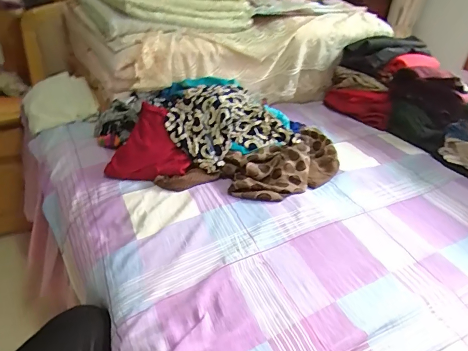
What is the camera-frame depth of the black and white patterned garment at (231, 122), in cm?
99.8
